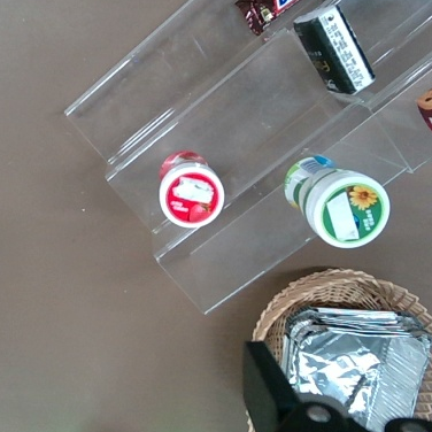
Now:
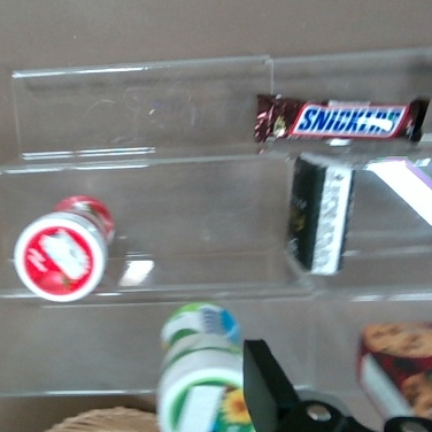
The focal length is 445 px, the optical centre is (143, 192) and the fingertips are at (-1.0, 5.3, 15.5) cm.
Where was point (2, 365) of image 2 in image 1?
[199, 291]
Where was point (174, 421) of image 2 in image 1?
[329, 231]
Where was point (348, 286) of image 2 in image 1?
[389, 82]
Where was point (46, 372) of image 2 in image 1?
[230, 275]
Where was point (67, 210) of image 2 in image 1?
[172, 167]
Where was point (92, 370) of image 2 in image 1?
[258, 253]
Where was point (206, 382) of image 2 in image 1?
[333, 195]
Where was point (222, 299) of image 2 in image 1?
[308, 152]
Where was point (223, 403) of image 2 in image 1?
[352, 200]
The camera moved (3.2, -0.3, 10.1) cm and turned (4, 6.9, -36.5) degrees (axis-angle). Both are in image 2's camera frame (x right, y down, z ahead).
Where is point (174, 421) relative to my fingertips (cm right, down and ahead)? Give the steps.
Match in image 1: (329, 231)
Lens distortion: small
Corrected for the turn = (329, 231) rotated by (-4, -6.9, 36.5) degrees = (208, 344)
Disparity in y = 344 - 421 = -77 px
Pixels from centre = 344 - 192 = 152 px
Depth = (focal length * move down - pixels from centre * move ahead) / disparity = (445 * (-0.3) - 152 * 10.1) / (-77) = (-133.5 - 1535.2) / (-77) = -1668.7 / (-77) = 21.7 cm
Right of the camera = (x - centre x) * depth / focal length = (174 - 143) * 21.7 / 445 = 1.5 cm
Down from the camera = (y - centre y) * depth / focal length = (421 - 192) * 21.7 / 445 = 11.2 cm
Offset = (right, down, depth) - fingertips = (1.5, 11.2, 21.7) - (-1.0, 5.3, 15.5) = (2.5, 5.9, 6.2) cm
Is that point where the fingertips would close? no
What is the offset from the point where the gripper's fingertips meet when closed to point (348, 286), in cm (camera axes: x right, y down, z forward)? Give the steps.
Match in image 1: (389, 82)
Lens distortion: small
Corrected for the turn = (389, 82) rotated by (-4, -6.9, 36.5) degrees = (332, 259)
Disparity in y = 259 - 286 = -27 px
Pixels from centre = 259 - 192 = 67 px
Depth = (focal length * move down - pixels from centre * move ahead) / disparity = (445 * (-0.3) - 67 * 10.1) / (-27) = (-133.5 - 676.7) / (-27) = -810.2 / (-27) = 30.0 cm
Right of the camera ~ 14.0 cm
Down from the camera ~ 6.4 cm
Offset = (right, down, depth) - fingertips = (14.0, 6.4, 30.0) - (-1.0, 5.3, 15.5) = (15.0, 1.1, 14.5) cm
Is that point where the fingertips would close? no
